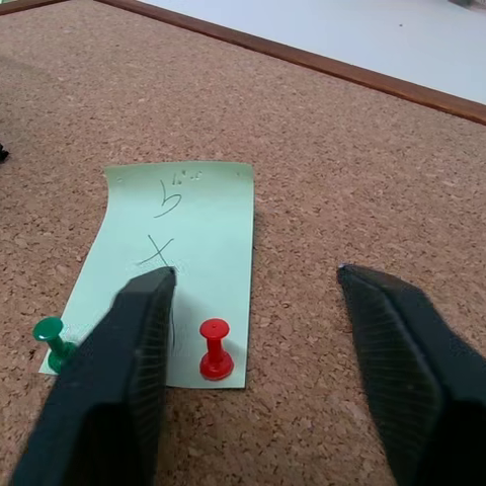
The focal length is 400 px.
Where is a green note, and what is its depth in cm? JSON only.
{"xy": [178, 258], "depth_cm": 12.1}
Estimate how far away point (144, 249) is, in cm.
12.4
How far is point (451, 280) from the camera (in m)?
0.118
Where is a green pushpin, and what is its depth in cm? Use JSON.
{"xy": [54, 338], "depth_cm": 9.0}
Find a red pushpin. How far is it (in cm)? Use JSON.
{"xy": [214, 347], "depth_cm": 9.3}
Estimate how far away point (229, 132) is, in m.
0.177
